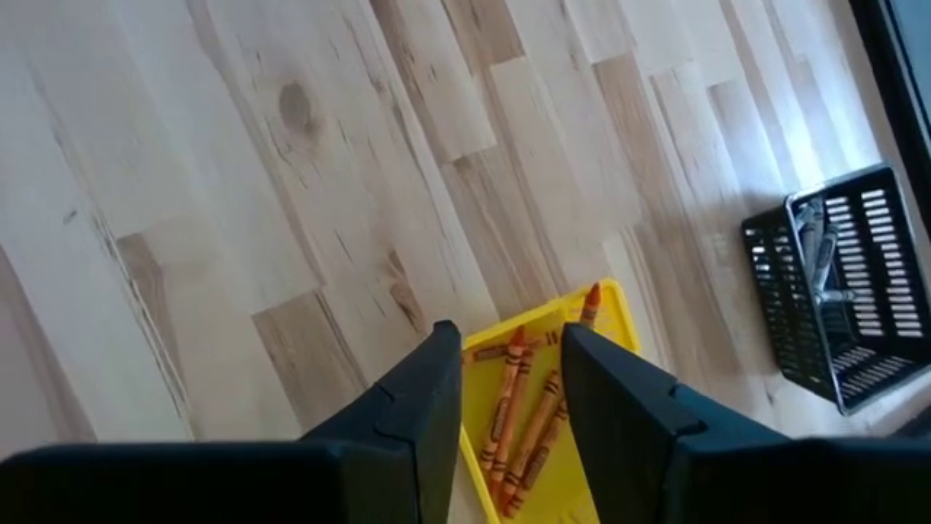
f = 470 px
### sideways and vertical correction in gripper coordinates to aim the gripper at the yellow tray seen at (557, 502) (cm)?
The sideways and vertical offset from the gripper's axis to the yellow tray seen at (557, 502) is 4.3 cm to the right and 19.7 cm down.

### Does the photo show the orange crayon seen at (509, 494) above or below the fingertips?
The orange crayon seen at (509, 494) appears below the fingertips in the photo.

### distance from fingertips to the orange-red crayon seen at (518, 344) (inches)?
approx 6.9 in

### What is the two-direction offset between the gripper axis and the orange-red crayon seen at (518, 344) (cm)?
It's 1.5 cm to the right and 8.9 cm down in the gripper's frame.

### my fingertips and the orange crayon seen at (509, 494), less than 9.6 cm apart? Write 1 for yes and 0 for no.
0

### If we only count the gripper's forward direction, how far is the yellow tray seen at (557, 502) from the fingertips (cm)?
Something like 13.4 cm.

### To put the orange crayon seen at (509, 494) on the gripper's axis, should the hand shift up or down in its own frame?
In the tool frame, the vertical direction toward the orange crayon seen at (509, 494) is down.

